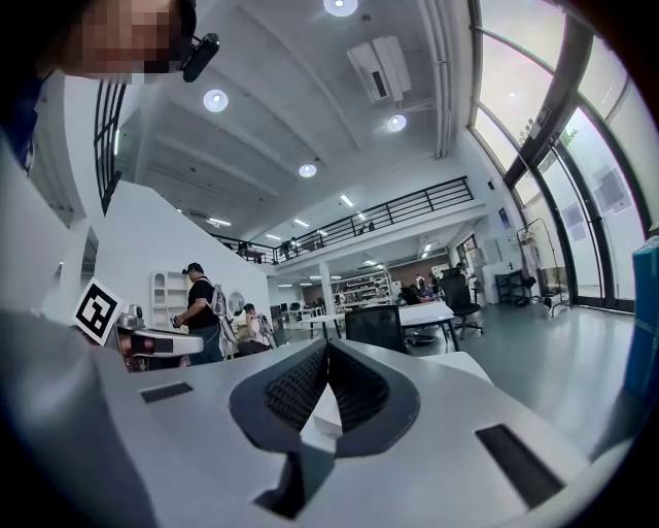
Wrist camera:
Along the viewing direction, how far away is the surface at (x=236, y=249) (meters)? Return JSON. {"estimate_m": 6.163}
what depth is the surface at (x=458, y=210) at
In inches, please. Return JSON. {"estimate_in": 134.3}
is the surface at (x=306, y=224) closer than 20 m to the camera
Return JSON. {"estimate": true}
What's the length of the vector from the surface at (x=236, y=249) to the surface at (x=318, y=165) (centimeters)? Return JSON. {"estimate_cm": 495.5}
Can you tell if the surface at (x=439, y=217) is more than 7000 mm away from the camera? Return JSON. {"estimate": false}
